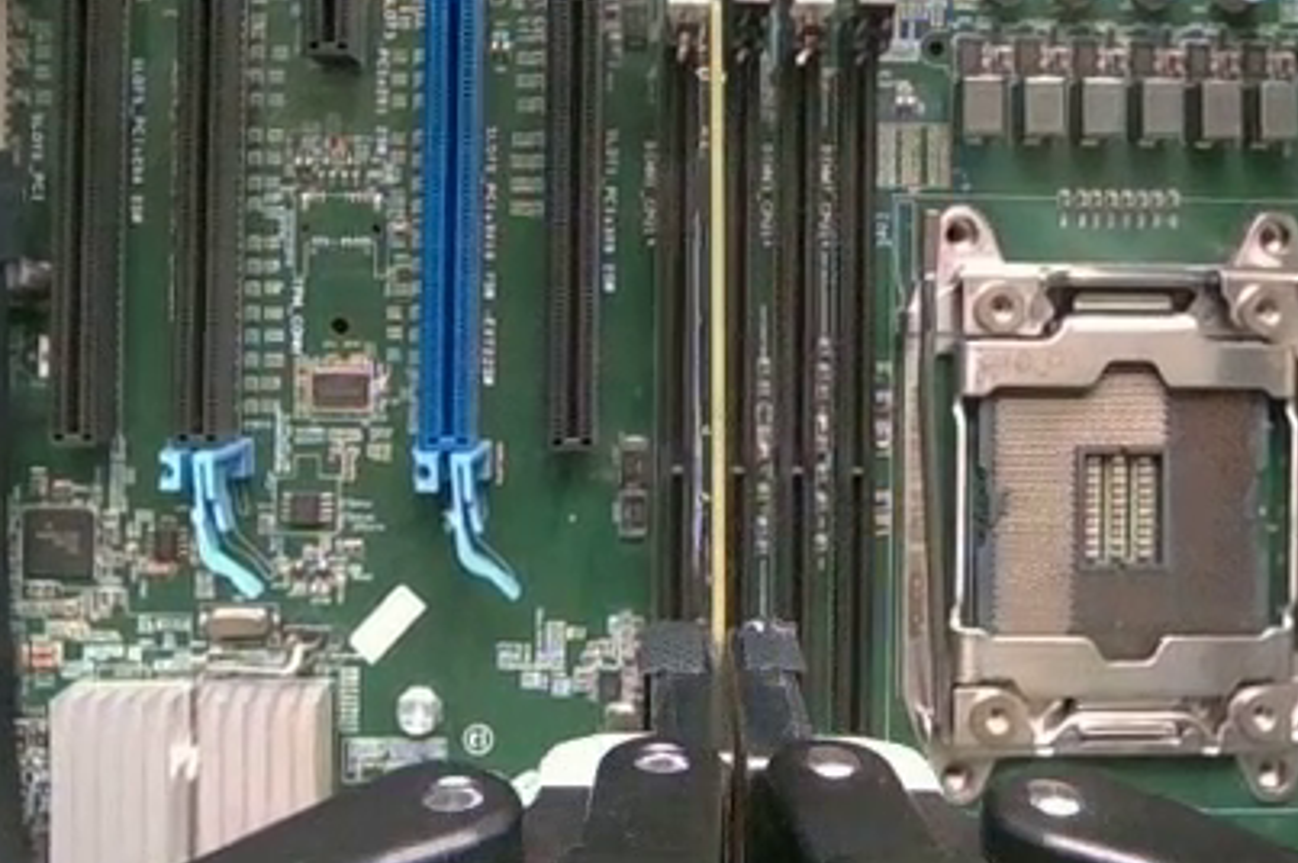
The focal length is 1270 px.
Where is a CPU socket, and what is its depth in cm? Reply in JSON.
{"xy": [1112, 423], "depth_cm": 21.9}
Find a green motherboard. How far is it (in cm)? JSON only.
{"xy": [777, 20], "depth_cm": 21.5}
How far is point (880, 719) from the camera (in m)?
0.217
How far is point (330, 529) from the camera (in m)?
0.216
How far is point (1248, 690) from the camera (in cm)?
21.6
